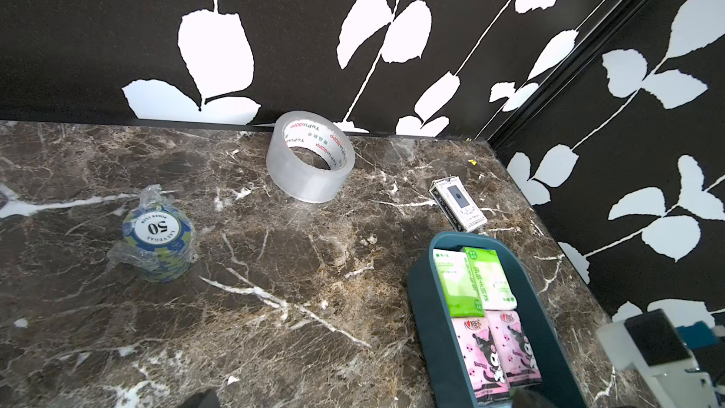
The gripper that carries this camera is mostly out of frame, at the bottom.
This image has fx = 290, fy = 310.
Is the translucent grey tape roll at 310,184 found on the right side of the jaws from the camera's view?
no
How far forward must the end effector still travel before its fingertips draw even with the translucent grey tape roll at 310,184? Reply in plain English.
Around 0.261m forward.
